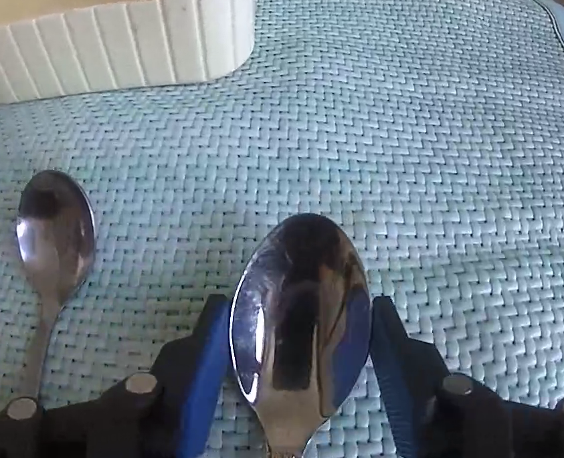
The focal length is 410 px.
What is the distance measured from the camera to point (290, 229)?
118mm

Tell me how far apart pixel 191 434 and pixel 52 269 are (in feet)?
0.269

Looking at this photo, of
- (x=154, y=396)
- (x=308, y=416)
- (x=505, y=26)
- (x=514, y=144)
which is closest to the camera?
(x=154, y=396)

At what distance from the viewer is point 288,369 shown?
0.107 m

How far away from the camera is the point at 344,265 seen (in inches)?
4.46

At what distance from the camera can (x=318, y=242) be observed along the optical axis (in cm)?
11.6

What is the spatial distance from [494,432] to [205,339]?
0.225 ft

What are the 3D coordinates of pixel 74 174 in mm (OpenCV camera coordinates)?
(-87, -22, 156)

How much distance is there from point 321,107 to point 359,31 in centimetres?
7.3

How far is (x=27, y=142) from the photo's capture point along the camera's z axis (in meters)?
0.163

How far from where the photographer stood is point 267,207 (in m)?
0.151

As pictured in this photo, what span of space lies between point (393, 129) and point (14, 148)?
17.7 cm

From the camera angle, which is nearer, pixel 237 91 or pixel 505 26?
pixel 237 91

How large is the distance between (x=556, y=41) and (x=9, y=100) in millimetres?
349

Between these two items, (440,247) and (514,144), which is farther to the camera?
(514,144)

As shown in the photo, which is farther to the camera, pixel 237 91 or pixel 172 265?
pixel 237 91

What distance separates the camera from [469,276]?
136 mm

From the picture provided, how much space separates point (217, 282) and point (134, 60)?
0.355 ft

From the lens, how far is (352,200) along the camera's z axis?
0.503 feet

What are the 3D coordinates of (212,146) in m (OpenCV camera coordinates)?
(-0.029, -0.034, 0.164)

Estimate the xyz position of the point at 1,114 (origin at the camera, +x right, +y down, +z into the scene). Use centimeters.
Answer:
(-15.1, -5.7, 17.6)

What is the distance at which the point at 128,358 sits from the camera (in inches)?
4.79

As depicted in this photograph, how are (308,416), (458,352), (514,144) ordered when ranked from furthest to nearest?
(514,144), (458,352), (308,416)
